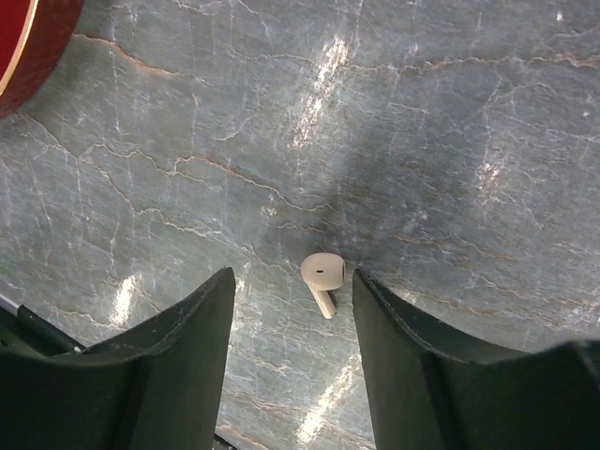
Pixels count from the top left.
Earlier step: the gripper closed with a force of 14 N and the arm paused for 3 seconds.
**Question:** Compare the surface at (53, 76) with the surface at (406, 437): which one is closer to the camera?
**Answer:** the surface at (406, 437)

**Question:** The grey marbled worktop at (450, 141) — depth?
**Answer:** about 12.4 centimetres

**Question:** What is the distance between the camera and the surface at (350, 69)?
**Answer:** about 12.6 centimetres

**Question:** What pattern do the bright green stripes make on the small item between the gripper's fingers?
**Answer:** The small item has no bright green stripes; it is a plain pale, pinkish-beige colour.

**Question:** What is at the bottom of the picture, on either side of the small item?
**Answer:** Two black gripper fingers

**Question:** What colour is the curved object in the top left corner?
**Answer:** Dark red

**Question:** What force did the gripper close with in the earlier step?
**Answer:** 14 N

